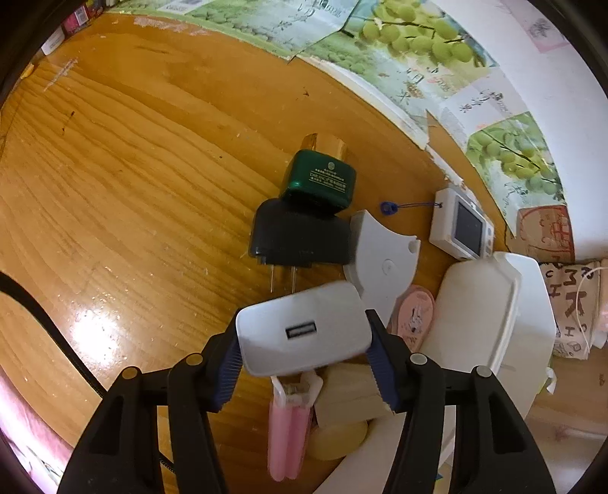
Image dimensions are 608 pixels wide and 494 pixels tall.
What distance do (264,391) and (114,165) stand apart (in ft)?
0.639

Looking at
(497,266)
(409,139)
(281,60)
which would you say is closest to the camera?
(497,266)

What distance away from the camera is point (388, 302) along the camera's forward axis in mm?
151

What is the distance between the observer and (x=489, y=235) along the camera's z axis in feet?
0.616

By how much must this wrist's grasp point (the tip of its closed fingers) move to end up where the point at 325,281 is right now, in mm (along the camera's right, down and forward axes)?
(15, -16, 28)

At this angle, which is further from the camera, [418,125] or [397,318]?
[418,125]

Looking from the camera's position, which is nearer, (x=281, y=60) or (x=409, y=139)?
(x=281, y=60)

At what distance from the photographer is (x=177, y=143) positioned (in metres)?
0.131

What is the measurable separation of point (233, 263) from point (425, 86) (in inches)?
11.39

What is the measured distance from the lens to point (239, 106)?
5.70 inches

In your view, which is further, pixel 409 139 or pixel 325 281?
pixel 409 139

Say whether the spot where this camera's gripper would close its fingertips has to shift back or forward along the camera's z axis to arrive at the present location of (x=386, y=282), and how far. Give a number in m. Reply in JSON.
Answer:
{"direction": "forward", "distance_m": 0.020}

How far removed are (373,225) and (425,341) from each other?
10.6 cm

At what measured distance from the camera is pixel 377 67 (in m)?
0.186

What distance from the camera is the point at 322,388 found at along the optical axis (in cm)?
13.1

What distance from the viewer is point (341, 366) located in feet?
0.453

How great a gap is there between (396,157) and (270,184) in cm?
11.7

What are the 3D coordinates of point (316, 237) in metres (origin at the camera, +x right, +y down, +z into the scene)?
(0.007, -0.010, 0.132)

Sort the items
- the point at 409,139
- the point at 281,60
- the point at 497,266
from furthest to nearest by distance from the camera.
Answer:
the point at 409,139
the point at 281,60
the point at 497,266

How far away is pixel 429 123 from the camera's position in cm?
20.1

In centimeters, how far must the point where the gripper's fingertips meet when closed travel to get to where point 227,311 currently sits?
4.9

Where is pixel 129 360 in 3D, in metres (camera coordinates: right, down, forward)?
(-0.122, 0.074, 0.115)

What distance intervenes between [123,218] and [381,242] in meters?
0.175

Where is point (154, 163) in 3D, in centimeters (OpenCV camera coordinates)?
(-10.2, -6.2, 12.7)

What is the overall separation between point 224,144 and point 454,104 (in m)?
0.269

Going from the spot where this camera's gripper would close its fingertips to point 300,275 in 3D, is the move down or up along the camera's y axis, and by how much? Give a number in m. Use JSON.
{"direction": "up", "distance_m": 0.021}

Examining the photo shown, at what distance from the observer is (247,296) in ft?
0.470
